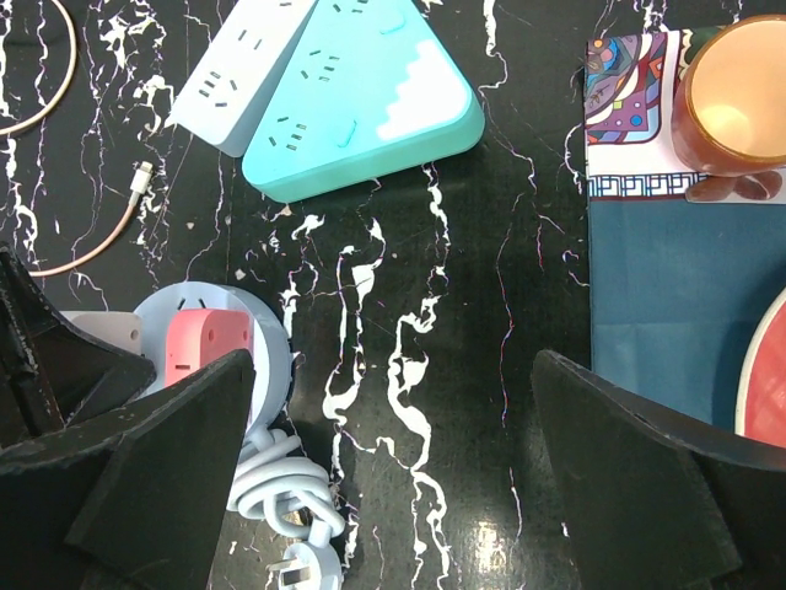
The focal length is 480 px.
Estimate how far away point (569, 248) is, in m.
0.268
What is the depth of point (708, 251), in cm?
25.1
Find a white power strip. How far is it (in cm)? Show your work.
Position in the image: (222, 103)
Opposite edges: (210, 46), (278, 81)
Span in pixels = sqrt((278 - 210)^2 + (81 - 46)^2) = 76 px
Real span ≈ 4.7 cm
Depth = focal length * real span / span in pixels = 480 * 4.7 / 76 = 29.7 cm
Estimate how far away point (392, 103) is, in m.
0.246
